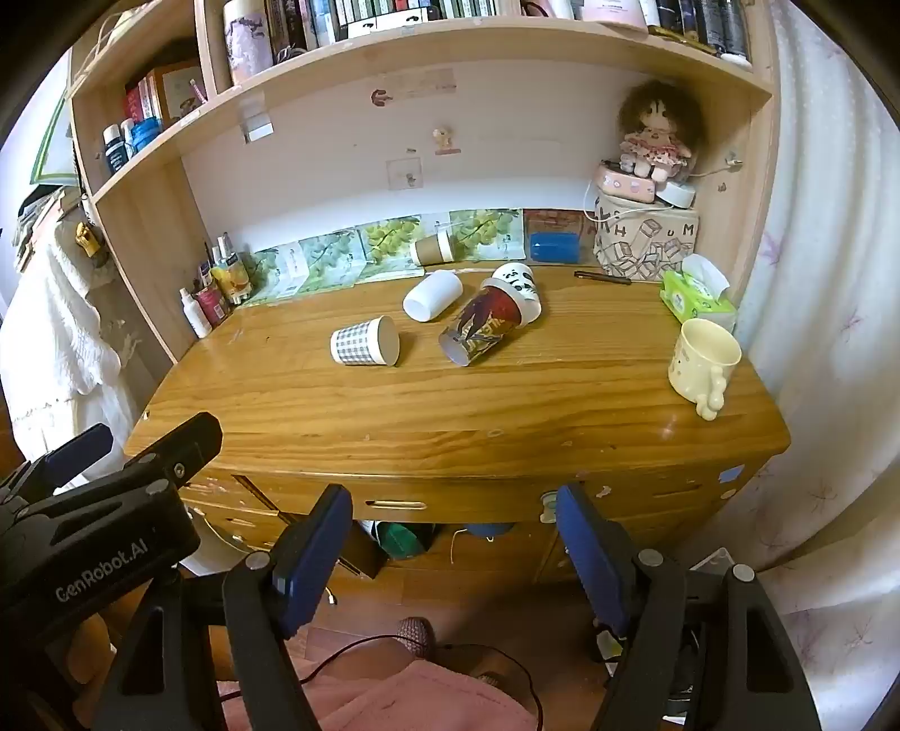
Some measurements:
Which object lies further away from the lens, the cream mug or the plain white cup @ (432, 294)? plain white cup
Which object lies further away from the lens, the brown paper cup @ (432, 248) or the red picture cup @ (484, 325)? brown paper cup
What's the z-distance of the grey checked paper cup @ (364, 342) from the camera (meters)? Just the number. 0.451
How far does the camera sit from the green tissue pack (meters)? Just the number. 0.435
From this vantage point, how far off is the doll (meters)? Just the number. 0.415
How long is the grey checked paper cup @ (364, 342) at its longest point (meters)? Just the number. 0.102
